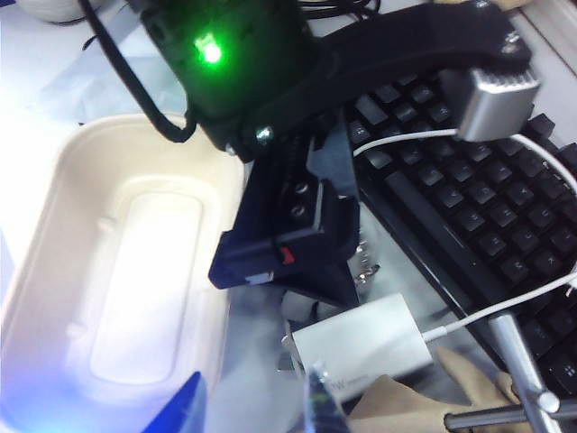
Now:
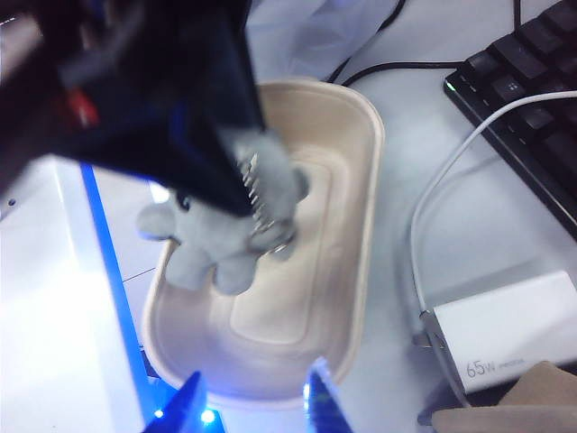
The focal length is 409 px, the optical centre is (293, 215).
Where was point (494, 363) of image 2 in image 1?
[344, 381]
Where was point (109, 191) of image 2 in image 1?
out of view
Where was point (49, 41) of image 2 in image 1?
moved
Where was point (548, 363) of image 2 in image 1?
[386, 377]
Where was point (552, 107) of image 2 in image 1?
[390, 150]
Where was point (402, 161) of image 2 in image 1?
hidden
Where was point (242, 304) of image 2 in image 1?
[104, 344]
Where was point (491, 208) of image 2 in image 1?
hidden
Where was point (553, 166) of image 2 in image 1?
[392, 201]
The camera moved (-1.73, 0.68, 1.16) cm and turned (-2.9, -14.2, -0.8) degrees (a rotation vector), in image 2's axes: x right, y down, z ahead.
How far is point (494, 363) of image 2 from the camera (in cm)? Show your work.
In image 1: (344, 381)
Lens distortion: small
Without the rotation = (344, 381) rotated by (2.9, 14.2, 0.8) degrees = (448, 368)
Disparity in x = 448 − 494 = -46 px
Pixels from centre = 448 − 293 = 155 px
Depth = (focal length × move right − pixels from centre × move ahead) / disparity = (409 × (-1.73) − 155 × 1.16) / (-46) = (-707.57 − 179.8) / (-46) = -887.37 / (-46) = 19.3 cm
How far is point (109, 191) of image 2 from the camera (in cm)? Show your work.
In image 1: out of view, so can't triangulate
Depth by eye ≈ 30.9 cm
